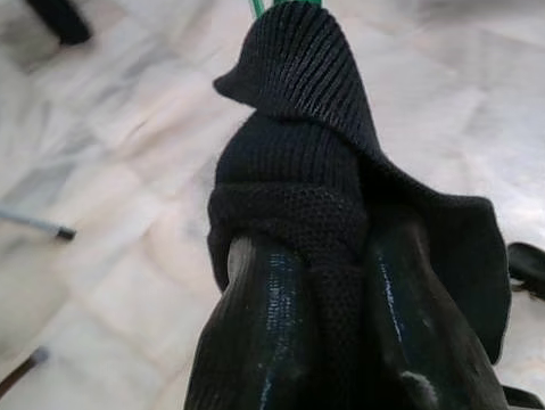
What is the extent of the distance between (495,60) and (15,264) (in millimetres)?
1114

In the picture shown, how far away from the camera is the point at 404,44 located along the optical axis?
38.90 inches

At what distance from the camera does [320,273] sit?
67mm

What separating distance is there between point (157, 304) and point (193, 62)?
1.857 ft

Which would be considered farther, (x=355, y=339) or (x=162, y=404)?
(x=162, y=404)

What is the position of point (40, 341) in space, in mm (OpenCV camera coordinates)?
(-470, 276, 951)

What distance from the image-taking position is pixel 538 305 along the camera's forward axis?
2.424 ft

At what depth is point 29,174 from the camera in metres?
1.107

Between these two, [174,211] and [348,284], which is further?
[174,211]

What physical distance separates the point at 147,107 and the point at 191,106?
11.3 centimetres

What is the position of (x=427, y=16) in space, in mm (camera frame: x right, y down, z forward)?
(344, -418, 1005)

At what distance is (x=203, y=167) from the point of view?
99.1 cm

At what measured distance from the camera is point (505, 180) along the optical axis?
83.4 cm

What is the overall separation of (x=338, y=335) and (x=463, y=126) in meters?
0.928

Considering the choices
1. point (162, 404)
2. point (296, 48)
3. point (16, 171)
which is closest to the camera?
point (296, 48)

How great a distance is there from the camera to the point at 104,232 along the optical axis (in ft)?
3.276

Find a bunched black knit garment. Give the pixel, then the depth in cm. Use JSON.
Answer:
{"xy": [303, 120], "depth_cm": 8.2}

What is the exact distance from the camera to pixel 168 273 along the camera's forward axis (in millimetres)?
931
